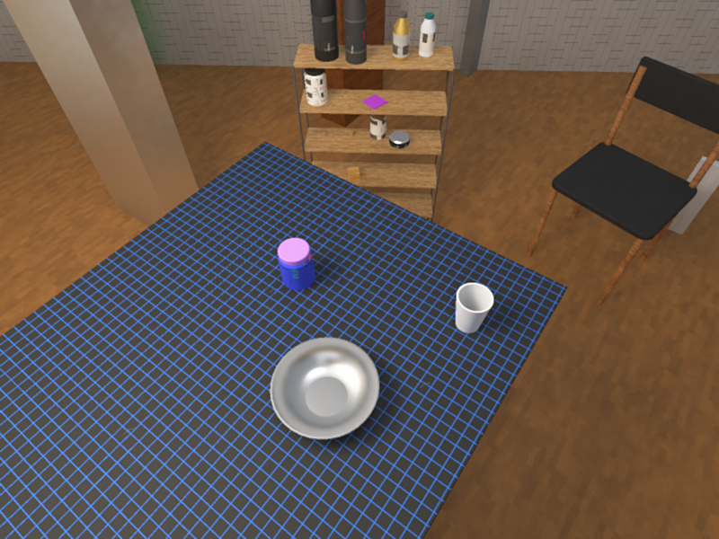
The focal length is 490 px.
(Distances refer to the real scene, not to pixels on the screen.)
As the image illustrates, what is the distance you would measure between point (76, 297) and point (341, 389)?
631 mm

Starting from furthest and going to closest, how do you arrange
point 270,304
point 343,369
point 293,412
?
point 270,304 → point 343,369 → point 293,412

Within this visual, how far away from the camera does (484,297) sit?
0.98m

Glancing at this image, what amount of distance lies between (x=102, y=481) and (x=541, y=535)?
1394 millimetres

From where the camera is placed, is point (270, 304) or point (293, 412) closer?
point (293, 412)

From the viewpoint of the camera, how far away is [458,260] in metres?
1.13

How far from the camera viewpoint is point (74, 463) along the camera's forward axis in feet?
2.80

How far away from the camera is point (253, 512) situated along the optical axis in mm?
802

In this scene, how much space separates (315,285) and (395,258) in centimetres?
19.6

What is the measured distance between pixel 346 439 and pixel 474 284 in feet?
1.27

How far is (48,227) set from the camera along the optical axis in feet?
8.26

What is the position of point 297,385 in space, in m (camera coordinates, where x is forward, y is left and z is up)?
(0.932, 0.119, -0.222)

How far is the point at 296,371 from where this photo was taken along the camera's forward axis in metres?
0.94

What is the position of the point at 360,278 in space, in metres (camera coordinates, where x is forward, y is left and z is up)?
(1.104, -0.003, -0.019)

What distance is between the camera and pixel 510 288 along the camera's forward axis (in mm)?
1080

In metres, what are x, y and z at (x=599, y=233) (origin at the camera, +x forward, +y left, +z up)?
(2.447, -1.206, 0.183)

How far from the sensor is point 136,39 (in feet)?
5.70

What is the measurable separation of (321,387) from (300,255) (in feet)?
0.89

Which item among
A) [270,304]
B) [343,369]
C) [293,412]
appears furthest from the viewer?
[270,304]

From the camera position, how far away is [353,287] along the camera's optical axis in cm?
108.8

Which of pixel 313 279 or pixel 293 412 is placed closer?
pixel 293 412

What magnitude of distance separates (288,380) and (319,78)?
1.26 metres

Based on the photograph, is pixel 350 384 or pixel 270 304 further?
pixel 270 304
